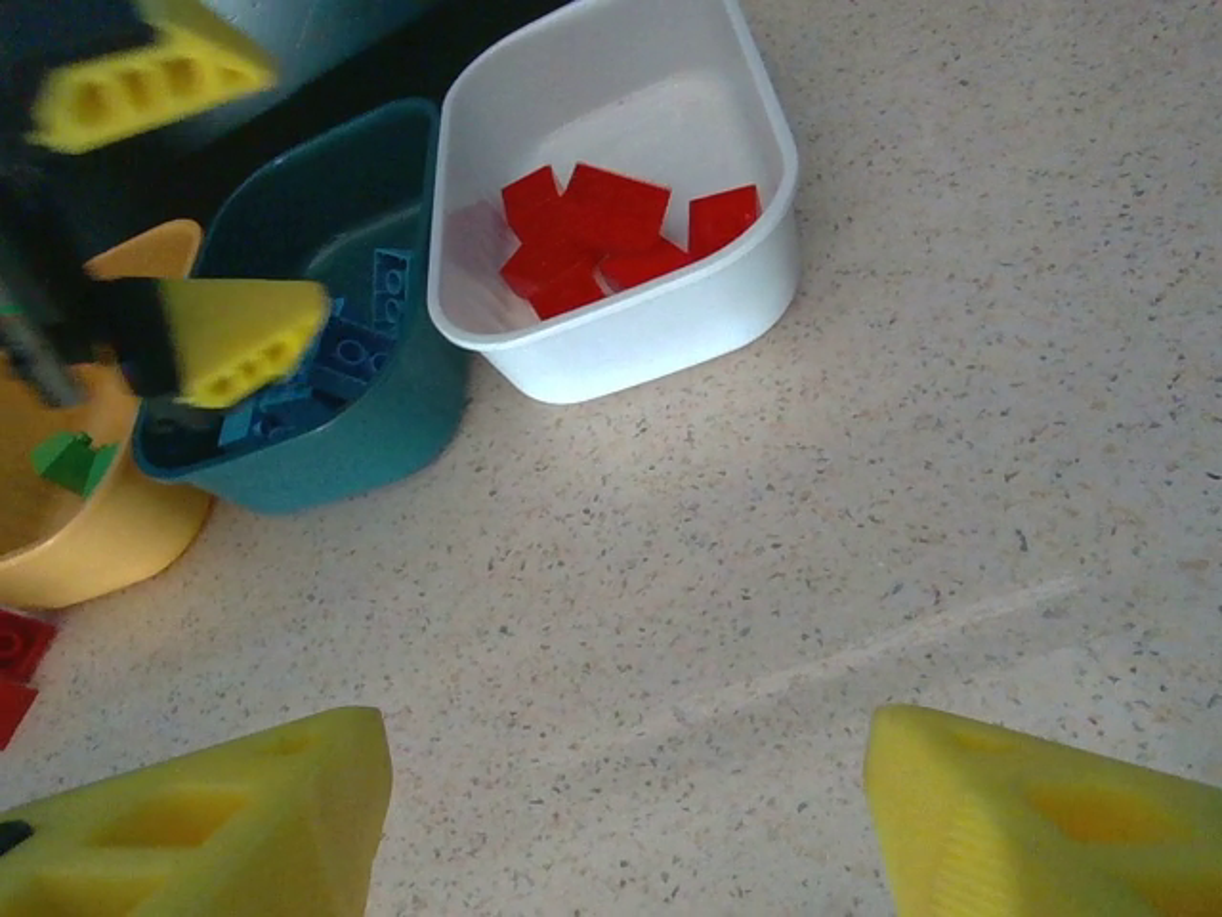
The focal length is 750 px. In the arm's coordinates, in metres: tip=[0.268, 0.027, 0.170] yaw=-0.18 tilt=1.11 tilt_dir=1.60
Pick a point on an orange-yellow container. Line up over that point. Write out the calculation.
Orange-yellow container: pixel (69, 549)
Where the gripper would land: (836, 876)
Gap right in the image ≈ -0.327 m
Gap up in the image ≈ 0.145 m
Image right, in the arm's axes = (cos(yaw), sin(yaw)) = (cos(-0.18), sin(-0.18)) = (0.984, -0.179)
Image up, in the arm's axes = (-sin(yaw), cos(yaw)) = (0.179, 0.984)
Move = gap right * image right + gap up * image up = -0.327 * (0.984, -0.179) + 0.145 * (0.179, 0.984) = (-0.296, 0.201) m
Goal = tip + move = (0.268, 0.027) + (-0.296, 0.201) = (-0.028, 0.228) m
Length of the move = sqrt((-0.296)^2 + 0.201^2) = 0.358 m
Already lined up (within 0.02 m)? 0.358 >= 0.02, so no
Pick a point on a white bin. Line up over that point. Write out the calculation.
White bin: pixel (652, 90)
Where the gripper would land: (836, 876)
Gap right in the image ≈ -0.036 m
Gap up in the image ≈ 0.412 m
Image right, in the arm's axes = (cos(yaw), sin(yaw)) = (cos(-0.18), sin(-0.18)) = (0.984, -0.179)
Image up, in the arm's axes = (-sin(yaw), cos(yaw)) = (0.179, 0.984)
Move = gap right * image right + gap up * image up = -0.036 * (0.984, -0.179) + 0.412 * (0.179, 0.984) = (0.038, 0.412) m
Goal = tip + move = (0.268, 0.027) + (0.038, 0.412) = (0.306, 0.439) m
Length of the move = sqrt(0.038^2 + 0.412^2) = 0.414 m
Already lined up (within 0.02 m)? 0.414 >= 0.02, so no
